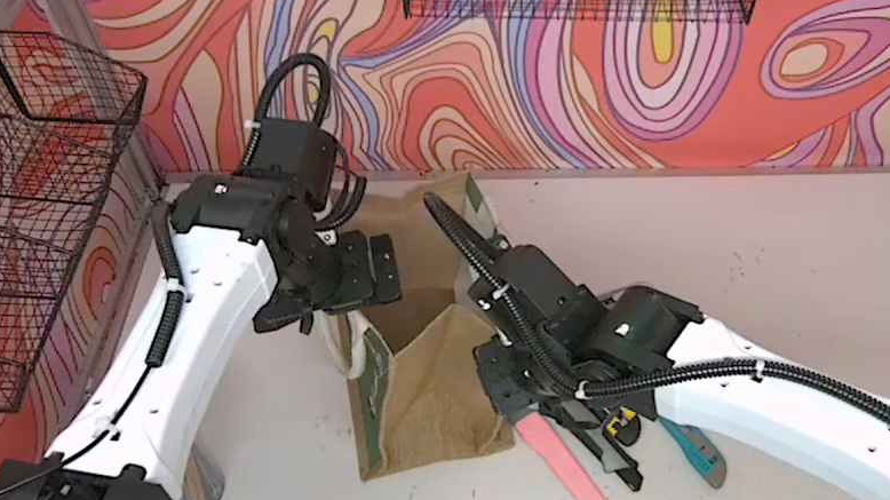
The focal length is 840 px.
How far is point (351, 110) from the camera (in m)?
1.179
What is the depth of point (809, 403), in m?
0.513
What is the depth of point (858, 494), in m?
0.501
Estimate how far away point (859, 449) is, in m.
0.490
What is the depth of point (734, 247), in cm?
114.4
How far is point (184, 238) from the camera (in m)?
0.556
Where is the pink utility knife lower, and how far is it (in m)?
(541, 434), 0.959 m
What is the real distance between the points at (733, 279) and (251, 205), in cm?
71.7
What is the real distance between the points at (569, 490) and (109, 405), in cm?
56.4
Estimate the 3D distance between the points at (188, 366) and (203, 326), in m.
0.027
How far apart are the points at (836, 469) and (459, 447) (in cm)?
50.3
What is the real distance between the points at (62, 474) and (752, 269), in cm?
88.1
